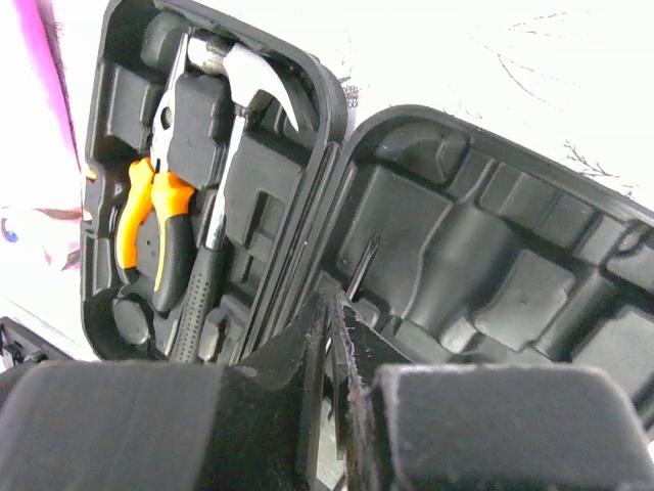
Q1. If the gripper was sweeping leftward in the camera view to line up with the thin shaft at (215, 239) and stopped now, which describes its error, overshot or stopped short?
A1. stopped short

Q2. To slide the thin shaft away from the centre of the photo, which side of it should I push, left or right?
A2. right

